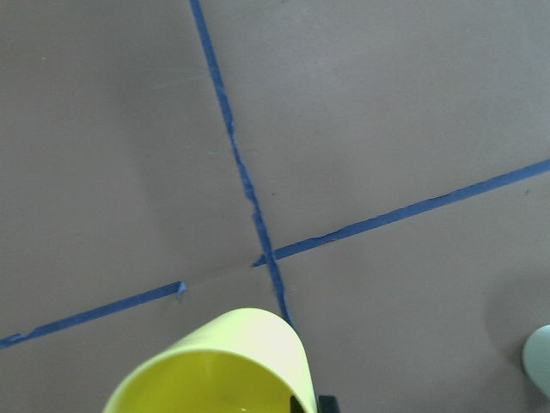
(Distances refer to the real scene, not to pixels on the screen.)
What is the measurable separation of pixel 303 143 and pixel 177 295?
19.6 centimetres

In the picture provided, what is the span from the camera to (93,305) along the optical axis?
403mm

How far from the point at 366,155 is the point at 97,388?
0.351 metres

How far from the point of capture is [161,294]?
0.396m

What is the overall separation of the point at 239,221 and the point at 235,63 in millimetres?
163

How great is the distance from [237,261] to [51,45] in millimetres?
318

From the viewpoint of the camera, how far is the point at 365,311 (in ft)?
1.213

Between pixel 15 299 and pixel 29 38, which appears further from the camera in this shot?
pixel 29 38

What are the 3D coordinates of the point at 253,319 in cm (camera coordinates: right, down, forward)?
(-1.1, 5.5, 19.1)

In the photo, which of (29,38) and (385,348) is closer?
(385,348)

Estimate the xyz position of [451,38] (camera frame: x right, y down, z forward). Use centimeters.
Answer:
(17.0, -16.1, 38.4)

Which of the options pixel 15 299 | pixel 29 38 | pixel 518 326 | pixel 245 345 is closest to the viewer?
pixel 245 345

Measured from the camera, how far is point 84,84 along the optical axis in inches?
16.87

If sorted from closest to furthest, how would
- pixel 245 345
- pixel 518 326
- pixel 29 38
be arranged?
pixel 245 345, pixel 518 326, pixel 29 38

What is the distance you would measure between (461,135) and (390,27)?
0.127 m

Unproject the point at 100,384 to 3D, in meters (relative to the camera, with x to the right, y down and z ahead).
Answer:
(-0.175, 0.178, 0.395)

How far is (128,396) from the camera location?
146 millimetres

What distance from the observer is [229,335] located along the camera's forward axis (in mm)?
166

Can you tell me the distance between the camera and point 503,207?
0.363 meters

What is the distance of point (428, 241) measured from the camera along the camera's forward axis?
0.369 m

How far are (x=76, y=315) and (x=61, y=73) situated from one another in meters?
0.259

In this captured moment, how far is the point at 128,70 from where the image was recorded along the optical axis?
16.68 inches

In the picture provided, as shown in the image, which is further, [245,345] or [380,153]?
[380,153]
